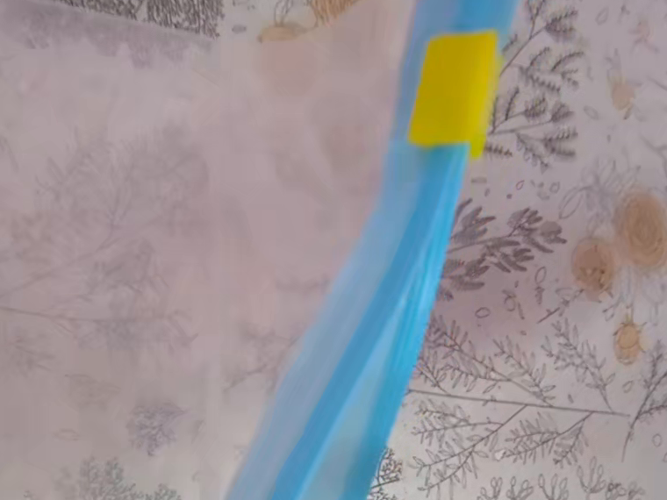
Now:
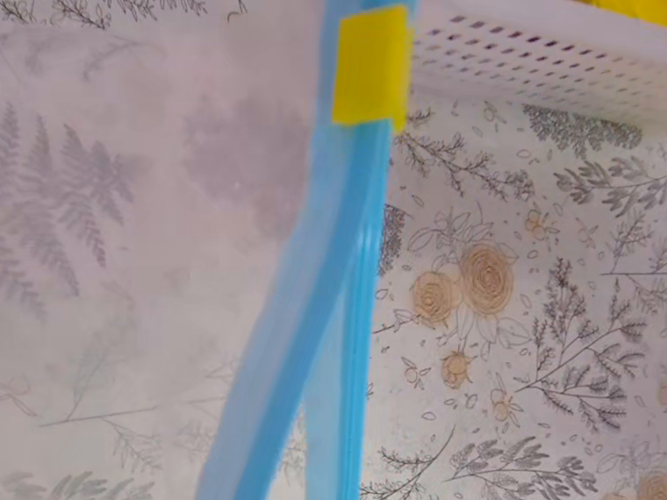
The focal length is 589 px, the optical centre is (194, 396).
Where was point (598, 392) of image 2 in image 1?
[536, 118]
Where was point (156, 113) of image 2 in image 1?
out of view
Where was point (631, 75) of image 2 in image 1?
out of view
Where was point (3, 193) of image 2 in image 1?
out of view
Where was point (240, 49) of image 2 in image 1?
out of view
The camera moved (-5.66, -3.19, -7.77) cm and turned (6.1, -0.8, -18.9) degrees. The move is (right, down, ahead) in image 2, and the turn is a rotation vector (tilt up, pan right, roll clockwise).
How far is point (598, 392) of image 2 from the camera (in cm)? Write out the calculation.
Same point in image 1: (536, 118)
Lens distortion: small, but non-square pixels can throw off triangulation
Estimated depth ≈ 36.4 cm
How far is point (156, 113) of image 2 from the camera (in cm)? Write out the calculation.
Same point in image 1: out of view, so can't triangulate
Estimated depth ≈ 28.1 cm
